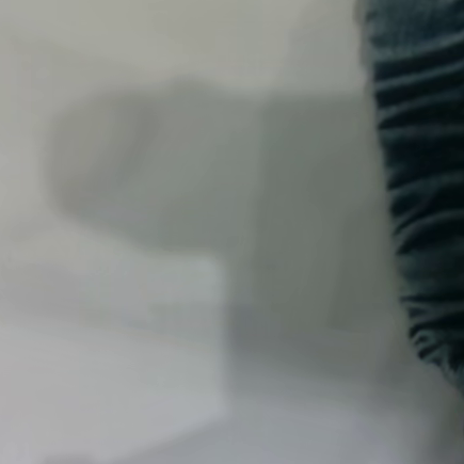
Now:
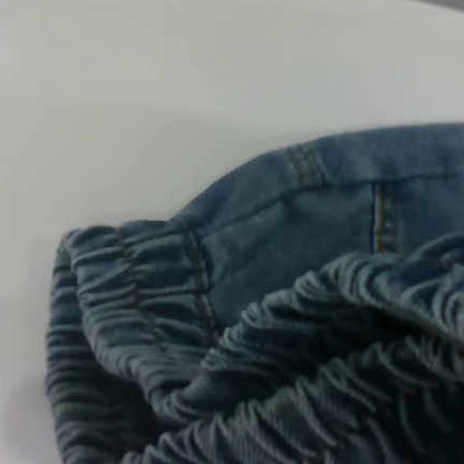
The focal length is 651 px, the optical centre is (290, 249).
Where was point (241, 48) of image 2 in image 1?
out of view
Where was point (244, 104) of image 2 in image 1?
out of view
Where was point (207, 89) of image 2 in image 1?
out of view
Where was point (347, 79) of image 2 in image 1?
out of view
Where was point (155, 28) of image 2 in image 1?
out of view
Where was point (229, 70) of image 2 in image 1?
out of view
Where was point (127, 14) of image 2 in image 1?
out of view
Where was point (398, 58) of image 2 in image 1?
out of view
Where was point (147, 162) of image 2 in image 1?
out of view
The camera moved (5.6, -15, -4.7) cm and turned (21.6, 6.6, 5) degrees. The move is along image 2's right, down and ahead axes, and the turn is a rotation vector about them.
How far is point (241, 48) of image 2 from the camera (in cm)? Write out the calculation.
In image 1: out of view, so can't triangulate
Depth by eye ≈ 28.9 cm
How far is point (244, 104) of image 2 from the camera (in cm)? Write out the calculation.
In image 1: out of view, so can't triangulate
Depth by eye ≈ 27.8 cm
